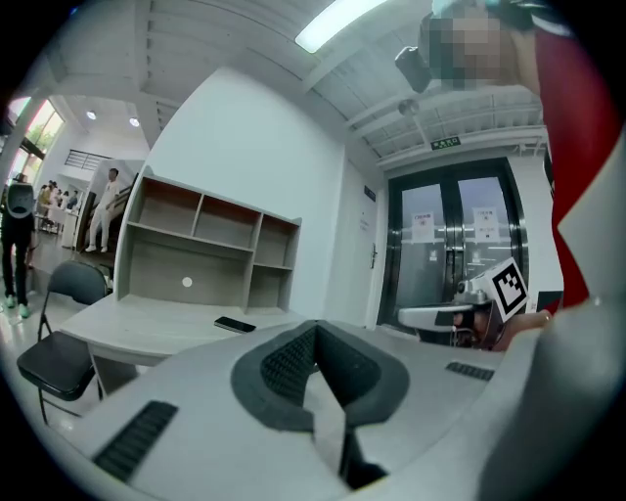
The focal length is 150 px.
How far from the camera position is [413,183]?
71.96 inches

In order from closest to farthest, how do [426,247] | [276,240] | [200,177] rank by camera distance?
[200,177]
[276,240]
[426,247]

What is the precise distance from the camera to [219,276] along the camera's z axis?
2.232 feet

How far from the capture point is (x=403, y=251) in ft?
6.017

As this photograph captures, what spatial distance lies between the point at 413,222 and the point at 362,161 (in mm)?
1075

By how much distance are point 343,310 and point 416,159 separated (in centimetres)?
219.8

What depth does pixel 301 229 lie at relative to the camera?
970 millimetres

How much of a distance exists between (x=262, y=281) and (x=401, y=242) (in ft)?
6.082

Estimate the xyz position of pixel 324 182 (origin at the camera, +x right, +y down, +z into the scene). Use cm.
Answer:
(8.3, -54.1, 109.6)

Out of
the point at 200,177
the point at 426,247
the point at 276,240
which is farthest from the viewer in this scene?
the point at 426,247

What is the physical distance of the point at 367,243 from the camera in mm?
1570

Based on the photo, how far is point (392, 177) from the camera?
203.2 cm

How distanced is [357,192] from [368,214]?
0.298m

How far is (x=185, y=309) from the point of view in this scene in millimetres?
499

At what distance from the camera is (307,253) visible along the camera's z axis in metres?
1.010

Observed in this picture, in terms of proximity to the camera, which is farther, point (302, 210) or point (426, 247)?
point (426, 247)

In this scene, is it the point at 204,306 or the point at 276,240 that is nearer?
the point at 204,306

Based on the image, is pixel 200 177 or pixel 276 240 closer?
pixel 200 177

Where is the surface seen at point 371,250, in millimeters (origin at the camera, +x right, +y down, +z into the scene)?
(666, -13, 1643)

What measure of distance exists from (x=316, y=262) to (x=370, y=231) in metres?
0.884

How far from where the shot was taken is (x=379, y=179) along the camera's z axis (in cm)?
181.9

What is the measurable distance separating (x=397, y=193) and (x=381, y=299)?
1.589 m

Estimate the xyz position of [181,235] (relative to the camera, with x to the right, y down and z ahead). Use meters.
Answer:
(-0.562, -0.067, 0.502)
